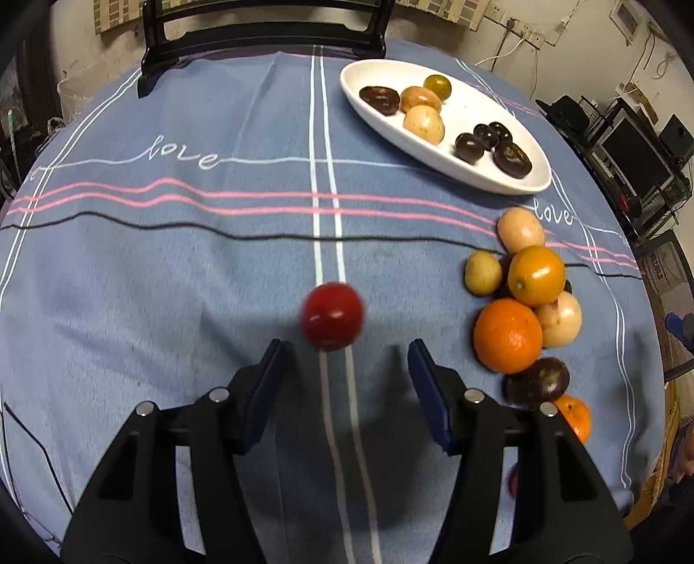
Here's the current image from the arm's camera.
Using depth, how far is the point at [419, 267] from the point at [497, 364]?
0.076 m
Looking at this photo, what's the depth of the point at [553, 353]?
0.151 m
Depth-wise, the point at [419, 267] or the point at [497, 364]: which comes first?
the point at [497, 364]
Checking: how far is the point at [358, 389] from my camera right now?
0.125 m
